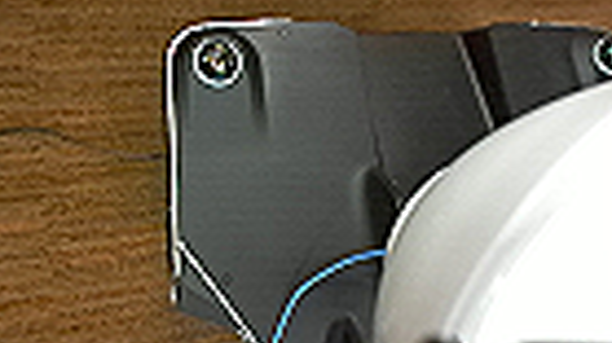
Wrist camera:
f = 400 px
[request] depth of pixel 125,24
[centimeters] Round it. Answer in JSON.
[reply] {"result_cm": 58}
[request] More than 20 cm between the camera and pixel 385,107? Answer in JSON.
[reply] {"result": true}
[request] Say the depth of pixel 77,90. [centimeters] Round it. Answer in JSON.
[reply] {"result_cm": 58}
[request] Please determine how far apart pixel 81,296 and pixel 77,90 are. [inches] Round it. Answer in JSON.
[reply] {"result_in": 12}
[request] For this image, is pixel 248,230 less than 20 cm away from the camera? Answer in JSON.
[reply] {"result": false}
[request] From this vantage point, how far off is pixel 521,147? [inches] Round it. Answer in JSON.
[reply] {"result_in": 6}
